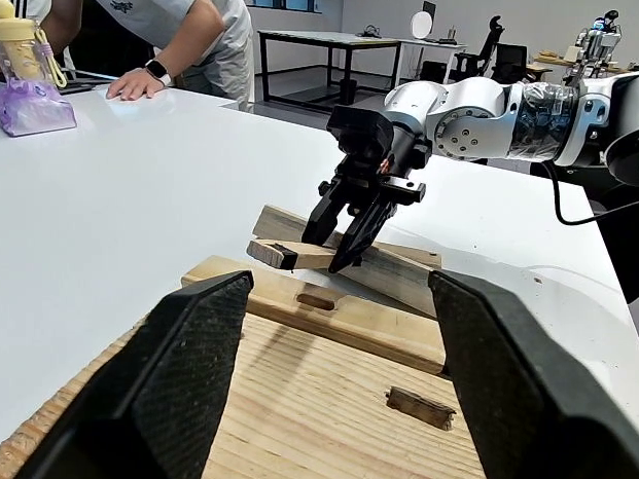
* **the bar seen at 286,255 / point 89,351 distance:** 166 mm
* **point 426,141 or point 89,351 farther away:** Point 426,141
* **measured depth of point 399,337:** 216 mm
* **spatial distance point 278,362 to point 399,337:** 86 mm
* **point 217,455 distance from viewpoint:** 149 mm
* **estimated 3D distance, point 103,331 to point 217,455:** 157 mm
* **nearest pick (point 177,310, point 278,362):** Point 177,310
* **camera-to-bar seen at 286,255 distance:** 200 mm
